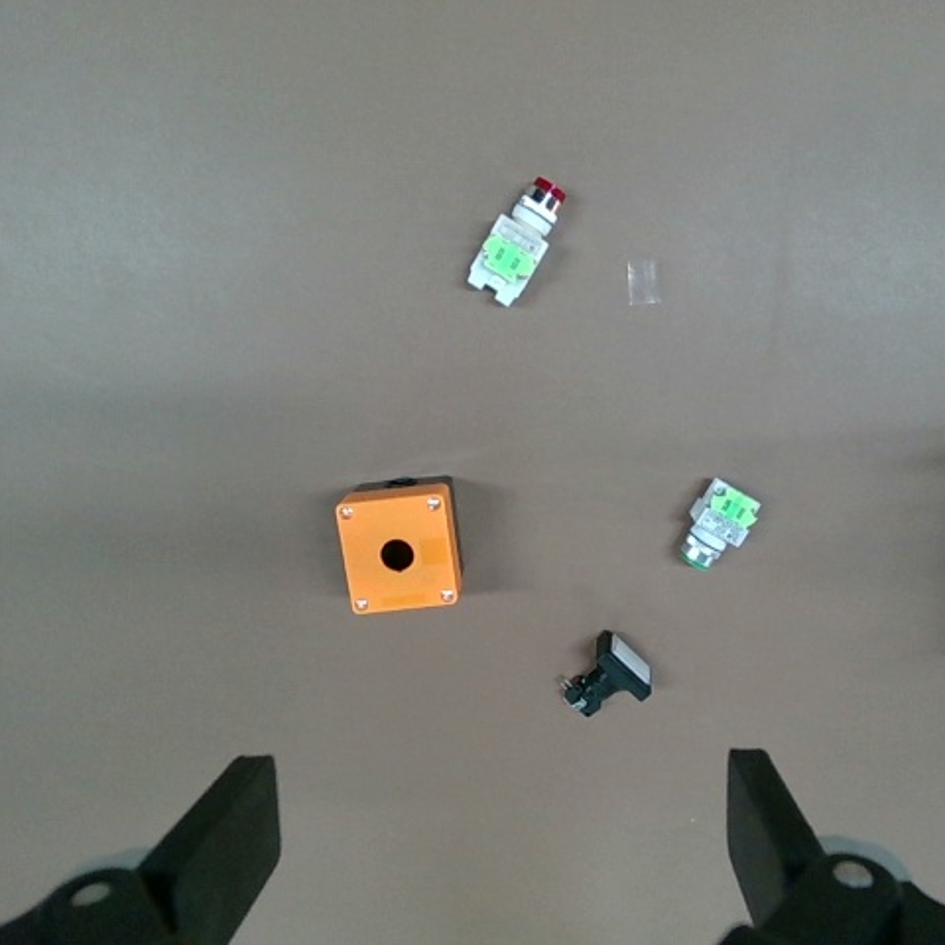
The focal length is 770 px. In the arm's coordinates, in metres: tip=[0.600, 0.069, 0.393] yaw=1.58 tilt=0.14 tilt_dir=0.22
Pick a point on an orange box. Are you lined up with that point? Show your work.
Orange box: pixel (398, 526)
Spot straight below the gripper: (524, 444)
Gap right in the image ~ -0.083 m
Gap up in the image ~ -0.040 m
Image right, in the arm's axes = (cos(yaw), sin(yaw)) = (cos(1.58), sin(1.58)) = (-0.009, 1.000)
Image up, in the arm's axes = (-sin(yaw), cos(yaw)) = (-1.000, -0.009)
Move = gap right * image right + gap up * image up = -0.083 * (-0.009, 1.000) + (-0.040) * (-1.000, -0.009) = (0.041, -0.083) m
Target = tip + move = (0.600, 0.069) + (0.041, -0.083) = (0.641, -0.014) m
Distance to move = sqrt(0.041**2 + (-0.083)**2) = 0.093 m
Lined up (within 0.02 m)? 0.093 >= 0.02, so no
